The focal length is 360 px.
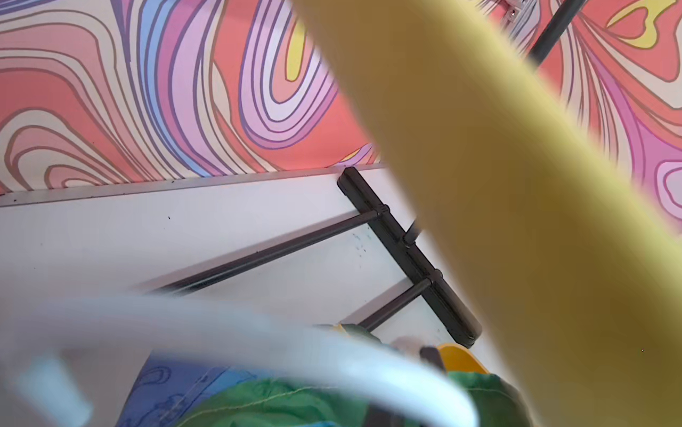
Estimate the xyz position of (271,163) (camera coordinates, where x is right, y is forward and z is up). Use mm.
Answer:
(-127, 722, 95)

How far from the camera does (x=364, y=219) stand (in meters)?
0.680

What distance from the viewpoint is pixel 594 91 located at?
1.989 ft

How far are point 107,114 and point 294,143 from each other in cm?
28.8

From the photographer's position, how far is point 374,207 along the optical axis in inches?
27.69

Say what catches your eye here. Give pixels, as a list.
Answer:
- white hanger (281, 341)

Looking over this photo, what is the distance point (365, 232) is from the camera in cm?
69.7

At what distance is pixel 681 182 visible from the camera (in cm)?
51.6

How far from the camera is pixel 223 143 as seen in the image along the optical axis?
2.094 ft

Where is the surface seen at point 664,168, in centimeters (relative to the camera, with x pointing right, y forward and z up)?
(57.0, 53.2, 7.1)

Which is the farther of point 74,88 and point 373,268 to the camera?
point 373,268

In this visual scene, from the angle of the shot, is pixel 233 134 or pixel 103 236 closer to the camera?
pixel 103 236

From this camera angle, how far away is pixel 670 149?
0.522 metres

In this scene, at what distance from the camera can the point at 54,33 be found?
0.430m

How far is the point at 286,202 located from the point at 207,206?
0.129 meters

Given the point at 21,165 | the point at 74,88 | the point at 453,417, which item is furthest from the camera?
the point at 21,165

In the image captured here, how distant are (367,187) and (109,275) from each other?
0.414 meters

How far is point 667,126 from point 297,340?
749 mm
